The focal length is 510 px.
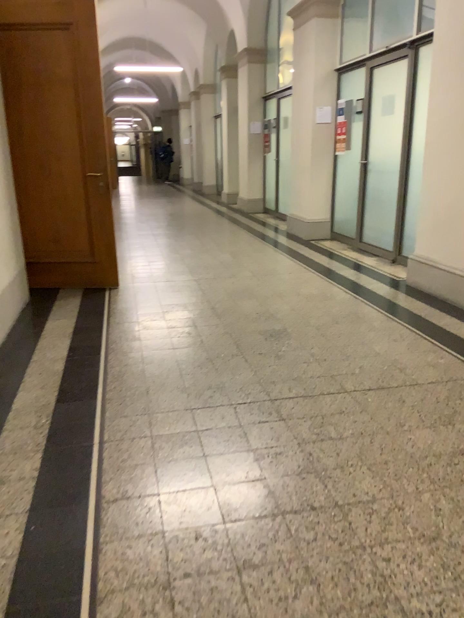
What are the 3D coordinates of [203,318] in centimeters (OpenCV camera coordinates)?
(-21, 12, 376)

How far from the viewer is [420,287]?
4.31 m

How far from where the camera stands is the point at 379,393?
8.55 ft

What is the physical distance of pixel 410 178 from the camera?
14.6ft

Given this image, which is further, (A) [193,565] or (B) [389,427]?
(B) [389,427]

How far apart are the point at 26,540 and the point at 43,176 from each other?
11.5 ft

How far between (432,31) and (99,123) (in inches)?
110

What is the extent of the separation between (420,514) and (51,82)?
4168 millimetres

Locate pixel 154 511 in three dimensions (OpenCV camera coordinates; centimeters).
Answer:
(-26, 72, 175)

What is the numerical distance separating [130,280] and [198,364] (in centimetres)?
205

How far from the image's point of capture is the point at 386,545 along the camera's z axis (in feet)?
5.23

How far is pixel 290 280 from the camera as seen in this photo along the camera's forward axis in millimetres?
4797

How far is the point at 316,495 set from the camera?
1.83 m

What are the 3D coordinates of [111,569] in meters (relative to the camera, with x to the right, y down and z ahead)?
(-0.35, 0.79, 1.51)

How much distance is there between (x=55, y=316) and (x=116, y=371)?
3.97ft

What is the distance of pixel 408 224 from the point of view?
453 centimetres

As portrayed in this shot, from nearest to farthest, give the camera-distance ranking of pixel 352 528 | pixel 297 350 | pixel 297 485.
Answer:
pixel 352 528 < pixel 297 485 < pixel 297 350

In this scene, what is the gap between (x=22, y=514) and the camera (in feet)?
5.75

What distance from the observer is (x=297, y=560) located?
154cm

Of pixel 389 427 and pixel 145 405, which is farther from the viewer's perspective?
pixel 145 405

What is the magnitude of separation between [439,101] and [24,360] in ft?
12.1

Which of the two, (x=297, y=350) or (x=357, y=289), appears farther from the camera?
(x=357, y=289)

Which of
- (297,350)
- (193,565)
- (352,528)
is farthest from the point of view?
(297,350)
